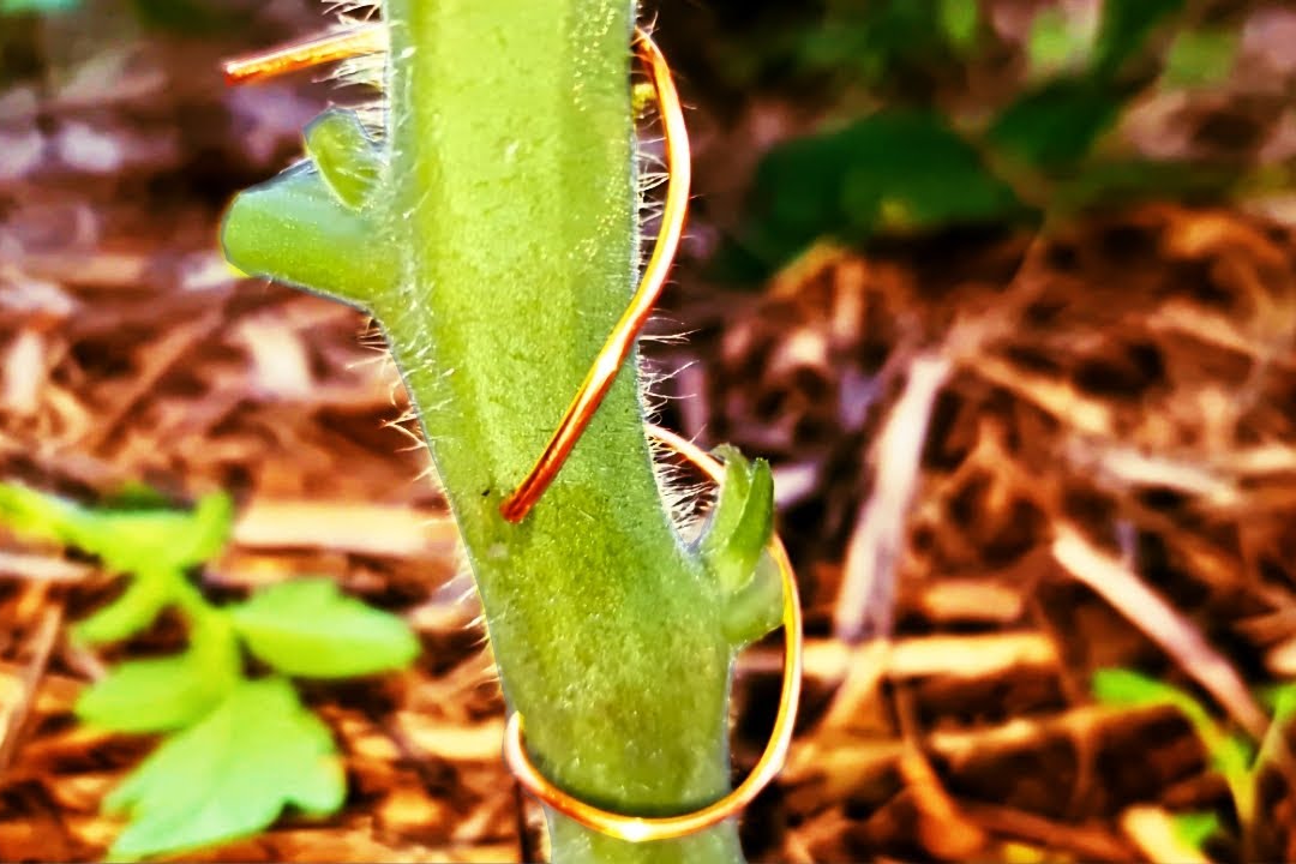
lens-to-green leaflet at (x=115, y=529) distance: 18.5 cm
the copper wire loop at (x=575, y=431) max extent: 6.4 cm
the copper wire loop at (x=575, y=431) / the small green sprout at (x=208, y=679) distance: 7.2 cm
